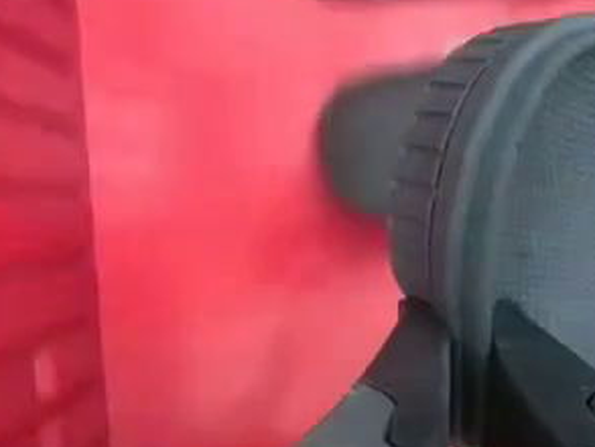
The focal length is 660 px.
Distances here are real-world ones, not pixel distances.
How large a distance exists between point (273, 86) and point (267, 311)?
120mm

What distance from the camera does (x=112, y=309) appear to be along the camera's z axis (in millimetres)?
361

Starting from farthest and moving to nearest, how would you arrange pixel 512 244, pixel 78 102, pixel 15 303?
1. pixel 78 102
2. pixel 15 303
3. pixel 512 244

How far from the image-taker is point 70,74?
34.3 cm

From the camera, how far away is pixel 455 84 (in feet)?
0.342

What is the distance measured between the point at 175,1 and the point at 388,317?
0.203m

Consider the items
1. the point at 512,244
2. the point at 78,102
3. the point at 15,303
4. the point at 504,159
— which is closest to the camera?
the point at 504,159

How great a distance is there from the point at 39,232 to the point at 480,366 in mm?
253

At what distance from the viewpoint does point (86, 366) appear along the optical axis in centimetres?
34.1

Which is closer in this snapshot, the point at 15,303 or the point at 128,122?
the point at 15,303

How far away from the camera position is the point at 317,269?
357 millimetres

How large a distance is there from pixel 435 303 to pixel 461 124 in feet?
0.090

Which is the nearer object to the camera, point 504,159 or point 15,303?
point 504,159

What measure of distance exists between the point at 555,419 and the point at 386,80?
0.295 metres

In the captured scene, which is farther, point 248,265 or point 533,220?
point 248,265

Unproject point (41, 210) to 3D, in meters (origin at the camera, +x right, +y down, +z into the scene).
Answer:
(-0.109, -0.006, 0.305)

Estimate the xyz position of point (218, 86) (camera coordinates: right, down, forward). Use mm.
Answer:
(-40, -73, 357)

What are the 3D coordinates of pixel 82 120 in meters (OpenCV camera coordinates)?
(-0.107, -0.052, 0.353)

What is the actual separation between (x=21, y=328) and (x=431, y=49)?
0.238 metres

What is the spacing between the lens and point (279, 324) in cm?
35.7

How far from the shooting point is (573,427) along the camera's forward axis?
2.41 inches

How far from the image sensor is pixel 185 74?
1.172 feet

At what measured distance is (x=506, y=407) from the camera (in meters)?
0.077
